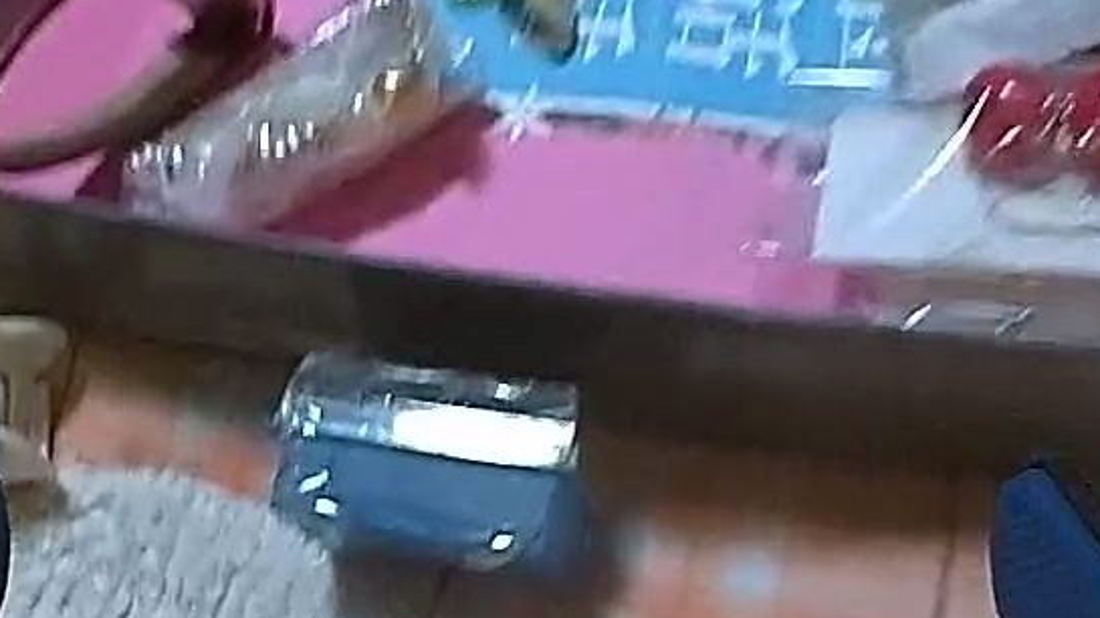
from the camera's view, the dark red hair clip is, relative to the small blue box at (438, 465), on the left.
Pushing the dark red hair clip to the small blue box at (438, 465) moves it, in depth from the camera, closer
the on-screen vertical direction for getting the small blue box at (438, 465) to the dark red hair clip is up
